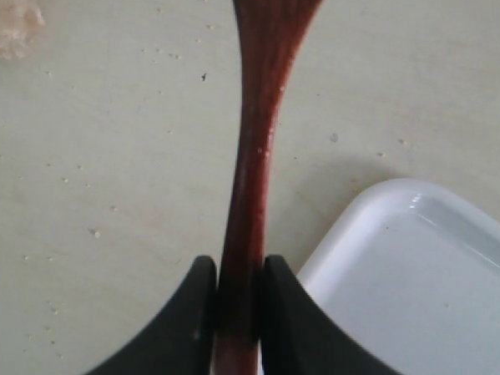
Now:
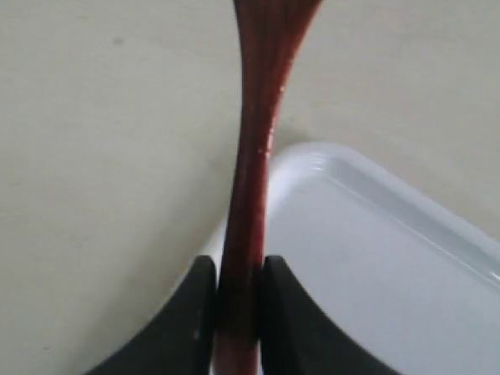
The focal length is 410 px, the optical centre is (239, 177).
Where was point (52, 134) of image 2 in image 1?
[149, 163]
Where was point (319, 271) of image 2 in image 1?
[405, 311]
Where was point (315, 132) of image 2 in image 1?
[404, 169]
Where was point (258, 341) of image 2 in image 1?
on the gripper
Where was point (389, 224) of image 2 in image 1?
[482, 267]
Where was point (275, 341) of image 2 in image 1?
on the gripper
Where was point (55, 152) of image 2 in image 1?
[151, 179]
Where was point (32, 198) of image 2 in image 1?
[129, 221]
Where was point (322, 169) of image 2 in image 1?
[412, 207]
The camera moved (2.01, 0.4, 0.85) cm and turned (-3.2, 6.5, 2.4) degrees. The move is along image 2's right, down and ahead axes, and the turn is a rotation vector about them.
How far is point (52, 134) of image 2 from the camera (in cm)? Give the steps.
Same point in image 1: (149, 163)
Lens distortion: small
Corrected for the turn = (149, 163) rotated by (3.2, -6.5, -2.4) degrees = (97, 144)
Parallax in x = 97 − 52 = 45 px
Pixels from centre = 97 − 239 = -142 px
Depth = (focal length × move right − pixels from centre × move ahead) / parallax = (410 × 2.01 − (-142) × 0.85) / 45 = (824.1 − (-120.7)) / 45 = 944.8 / 45 = 21.0 cm
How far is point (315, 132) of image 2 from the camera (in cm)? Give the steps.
Same point in image 1: (404, 169)
Lens distortion: small
Corrected for the turn = (404, 169) rotated by (3.2, -6.5, -2.4) degrees = (352, 141)
Parallax in x = 352 − 315 = 37 px
Pixels from centre = 352 − 239 = 113 px
Depth = (focal length × move right − pixels from centre × move ahead) / parallax = (410 × 2.01 − 113 × 0.85) / 37 = (824.1 − 96.05) / 37 = 728.05 / 37 = 19.7 cm
